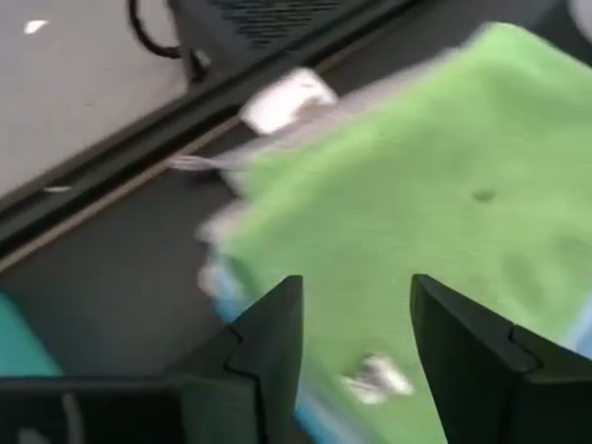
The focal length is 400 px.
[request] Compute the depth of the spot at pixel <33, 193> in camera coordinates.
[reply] 20.3cm
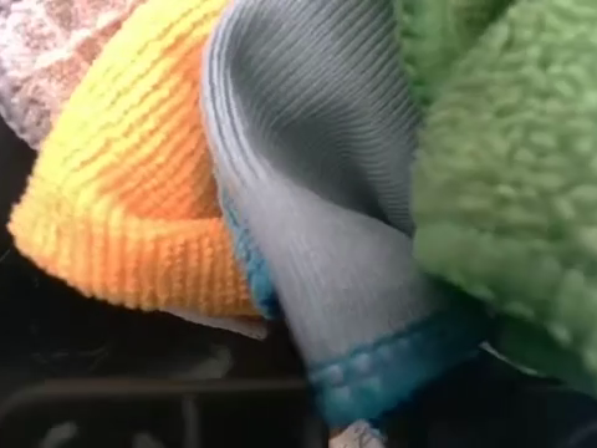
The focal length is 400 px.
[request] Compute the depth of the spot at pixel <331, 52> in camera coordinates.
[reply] 8.7cm
